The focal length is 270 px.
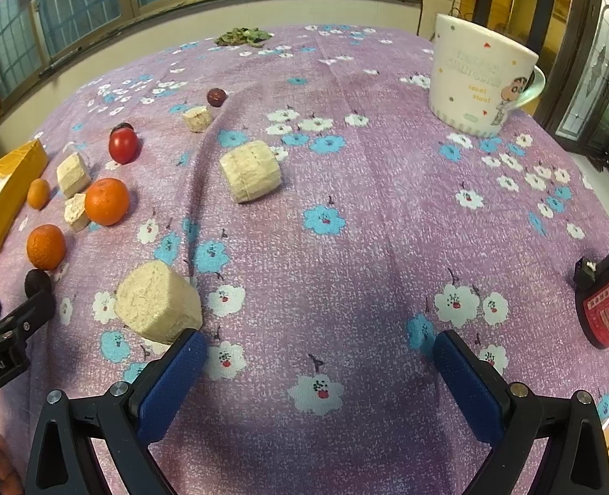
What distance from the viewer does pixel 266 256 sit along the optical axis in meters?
0.137

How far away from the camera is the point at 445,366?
0.292 feet

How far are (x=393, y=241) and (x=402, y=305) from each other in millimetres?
36

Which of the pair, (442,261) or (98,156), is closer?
(442,261)

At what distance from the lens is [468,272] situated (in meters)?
0.125

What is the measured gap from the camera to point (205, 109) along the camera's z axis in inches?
7.90

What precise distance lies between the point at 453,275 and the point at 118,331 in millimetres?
179

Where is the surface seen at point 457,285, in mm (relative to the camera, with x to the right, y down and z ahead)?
(77, 19, 121)

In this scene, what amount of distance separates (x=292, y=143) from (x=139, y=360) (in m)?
0.172

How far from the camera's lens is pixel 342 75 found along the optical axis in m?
0.271

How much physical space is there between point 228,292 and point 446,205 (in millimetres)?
137

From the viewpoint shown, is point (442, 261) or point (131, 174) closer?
point (442, 261)

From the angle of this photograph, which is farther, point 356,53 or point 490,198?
point 356,53

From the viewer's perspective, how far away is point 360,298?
0.399ft

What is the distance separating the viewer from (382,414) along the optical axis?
0.295 feet

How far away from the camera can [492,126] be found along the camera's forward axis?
187 mm

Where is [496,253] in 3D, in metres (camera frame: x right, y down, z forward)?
(0.112, 0.003, 0.130)

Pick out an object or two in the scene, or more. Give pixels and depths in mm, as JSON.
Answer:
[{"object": "pale chunk", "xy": [158, 307], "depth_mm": 90}, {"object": "white cartoon-printed mug", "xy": [479, 74], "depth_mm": 151}]
